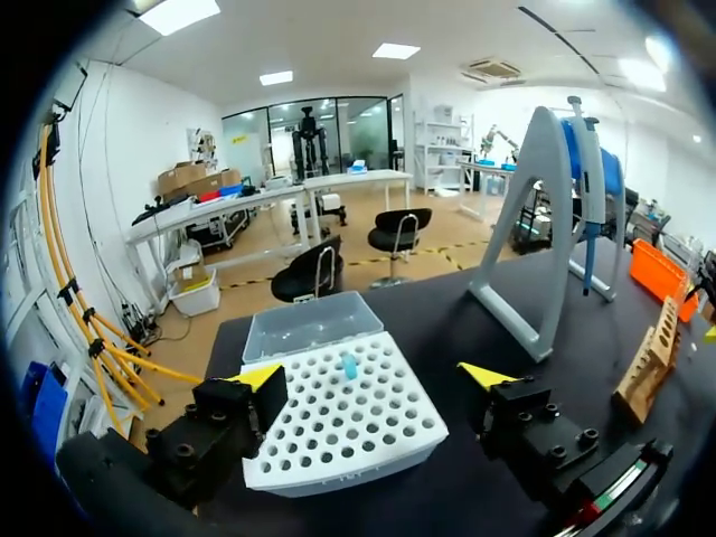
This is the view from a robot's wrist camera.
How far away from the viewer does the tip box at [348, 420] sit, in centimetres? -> Roughly 13.2 cm.
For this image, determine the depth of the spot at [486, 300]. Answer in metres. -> Its depth is about 0.313 m.
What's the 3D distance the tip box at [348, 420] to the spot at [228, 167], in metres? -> roughly 6.041 m
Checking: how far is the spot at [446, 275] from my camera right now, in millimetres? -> About 391 mm.
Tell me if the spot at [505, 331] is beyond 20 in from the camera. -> no
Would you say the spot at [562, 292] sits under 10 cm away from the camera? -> no
